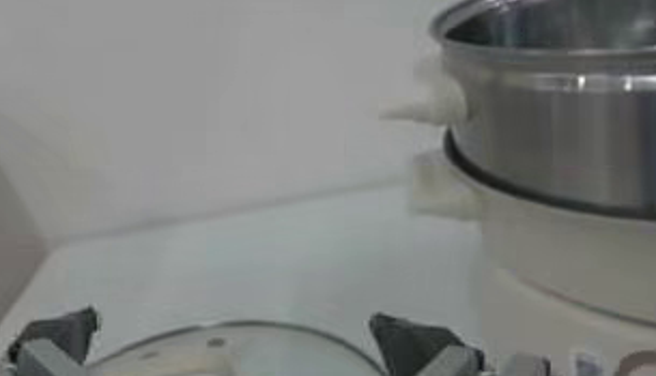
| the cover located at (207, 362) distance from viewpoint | 546mm. |
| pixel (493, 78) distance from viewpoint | 355mm. |
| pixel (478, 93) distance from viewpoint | 372mm. |
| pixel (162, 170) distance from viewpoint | 791mm. |
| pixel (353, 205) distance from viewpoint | 756mm. |
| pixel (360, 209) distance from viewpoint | 742mm. |
